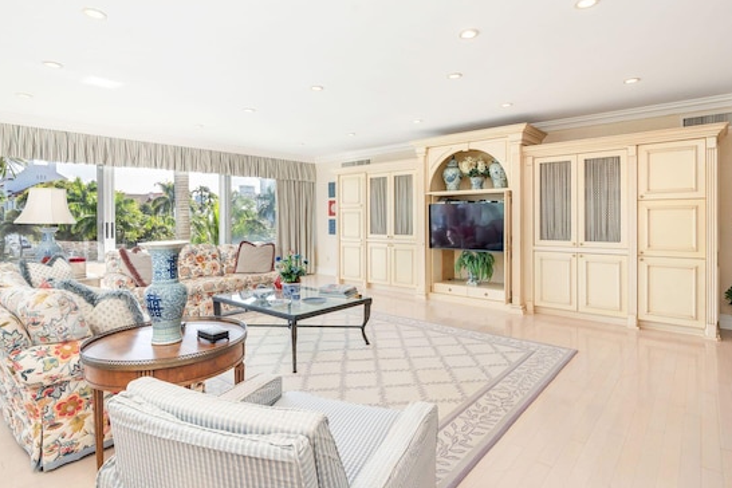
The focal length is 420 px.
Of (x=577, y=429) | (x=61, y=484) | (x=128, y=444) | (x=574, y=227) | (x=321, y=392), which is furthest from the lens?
(x=574, y=227)

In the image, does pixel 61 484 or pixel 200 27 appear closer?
pixel 61 484

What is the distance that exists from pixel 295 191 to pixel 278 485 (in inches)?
303

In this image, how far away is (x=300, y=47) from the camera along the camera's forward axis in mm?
3056

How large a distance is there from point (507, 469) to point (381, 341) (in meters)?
2.13

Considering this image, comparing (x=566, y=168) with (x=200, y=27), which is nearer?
(x=200, y=27)

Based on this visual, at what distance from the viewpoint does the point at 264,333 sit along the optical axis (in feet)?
14.6

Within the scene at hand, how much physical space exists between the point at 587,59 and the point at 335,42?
2029 mm

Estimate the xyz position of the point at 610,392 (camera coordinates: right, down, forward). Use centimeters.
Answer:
(171, 103, 298)

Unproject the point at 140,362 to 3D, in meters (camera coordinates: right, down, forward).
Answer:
(-0.97, 0.51, 1.83)

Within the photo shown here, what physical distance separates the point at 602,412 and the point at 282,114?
432 cm

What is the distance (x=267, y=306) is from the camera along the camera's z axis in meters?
3.78

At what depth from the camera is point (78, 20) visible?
2618 millimetres

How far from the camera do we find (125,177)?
6.15m

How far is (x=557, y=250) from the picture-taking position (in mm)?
5112

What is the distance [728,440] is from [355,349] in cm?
262

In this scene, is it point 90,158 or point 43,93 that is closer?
point 43,93

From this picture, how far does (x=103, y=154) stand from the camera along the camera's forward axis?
222 inches

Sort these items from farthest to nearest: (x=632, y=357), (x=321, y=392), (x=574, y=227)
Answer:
(x=574, y=227), (x=632, y=357), (x=321, y=392)

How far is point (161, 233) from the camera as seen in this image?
656 centimetres

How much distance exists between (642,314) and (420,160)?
133 inches

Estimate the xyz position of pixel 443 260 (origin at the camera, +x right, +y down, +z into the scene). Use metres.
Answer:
(1.18, 0.25, 6.44)

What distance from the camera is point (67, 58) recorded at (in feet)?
10.5
